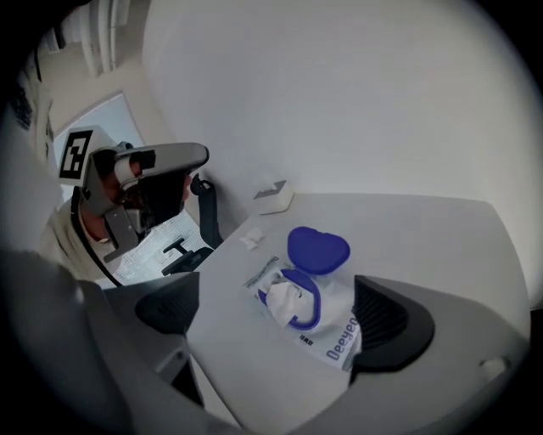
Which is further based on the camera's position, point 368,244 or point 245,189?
point 245,189

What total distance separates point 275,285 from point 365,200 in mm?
335

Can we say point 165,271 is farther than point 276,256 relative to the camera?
Yes

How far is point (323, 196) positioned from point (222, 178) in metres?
0.658

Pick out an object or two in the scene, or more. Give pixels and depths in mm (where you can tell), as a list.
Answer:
- pack (337, 327)
- wipe (284, 297): 163 mm
- table (408, 238)

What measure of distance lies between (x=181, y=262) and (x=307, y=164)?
2.668 feet

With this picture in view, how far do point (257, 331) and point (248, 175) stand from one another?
61.9cm

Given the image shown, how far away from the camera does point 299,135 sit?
1.152ft

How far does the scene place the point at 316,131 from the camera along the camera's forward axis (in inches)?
12.33

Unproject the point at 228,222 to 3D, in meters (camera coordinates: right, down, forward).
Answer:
(-0.464, 0.082, 1.242)

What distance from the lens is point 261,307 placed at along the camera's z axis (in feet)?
0.575

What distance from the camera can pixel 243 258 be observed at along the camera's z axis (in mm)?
327

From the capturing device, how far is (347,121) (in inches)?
9.82

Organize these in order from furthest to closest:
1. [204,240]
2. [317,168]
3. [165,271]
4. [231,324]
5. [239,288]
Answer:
[204,240]
[165,271]
[317,168]
[239,288]
[231,324]

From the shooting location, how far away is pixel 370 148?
0.842ft

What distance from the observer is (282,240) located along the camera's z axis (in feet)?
1.107

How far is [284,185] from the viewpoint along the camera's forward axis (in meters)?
0.470

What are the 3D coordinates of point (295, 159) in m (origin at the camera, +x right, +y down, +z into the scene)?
(0.073, -0.190, 0.421)
